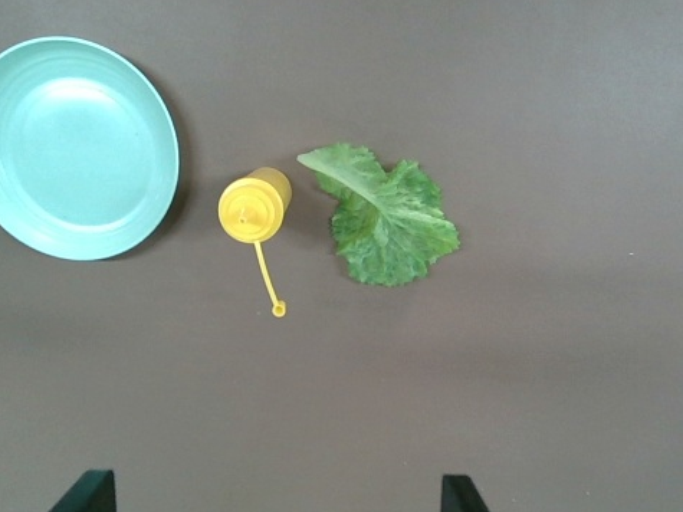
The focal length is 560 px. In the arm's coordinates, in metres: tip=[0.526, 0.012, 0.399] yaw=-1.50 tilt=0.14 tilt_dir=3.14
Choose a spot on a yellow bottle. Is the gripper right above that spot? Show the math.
Yellow bottle: at (253, 202)
Where the gripper would land: (308, 242)
Offset right in the picture ≈ -0.034 m
Offset up in the picture ≈ 0.058 m
Picture right, in the arm's axes = (cos(yaw), sin(yaw)) = (cos(-1.50), sin(-1.50)) = (0.071, -0.997)
Picture up, in the arm's axes = (-sin(yaw), cos(yaw)) = (0.997, 0.071)
Move = offset right × picture right + offset up × picture up = -0.034 × (0.071, -0.997) + 0.058 × (0.997, 0.071) = (0.055, 0.038) m
New position = tip + move = (0.526, 0.012) + (0.055, 0.038) = (0.581, 0.050) m
Length of the move = √(0.055² + 0.038²) = 0.067 m
Lined up (within 0.02 m)? 0.067 ≥ 0.02, so no
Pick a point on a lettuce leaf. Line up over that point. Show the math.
Lettuce leaf: at (391, 227)
Where the gripper would land: (308, 242)
Offset right in the picture ≈ 0.080 m
Offset up in the picture ≈ 0.017 m
Picture right, in the arm's axes = (cos(yaw), sin(yaw)) = (cos(-1.50), sin(-1.50)) = (0.071, -0.997)
Picture up, in the arm's axes = (-sin(yaw), cos(yaw)) = (0.997, 0.071)
Move = offset right × picture right + offset up × picture up = 0.080 × (0.071, -0.997) + 0.017 × (0.997, 0.071) = (0.023, -0.079) m
New position = tip + move = (0.526, 0.012) + (0.023, -0.079) = (0.549, -0.067) m
Length of the move = √(0.023² + (-0.079)²) = 0.082 m
Already lined up (within 0.02 m)? 0.082 ≥ 0.02, so no
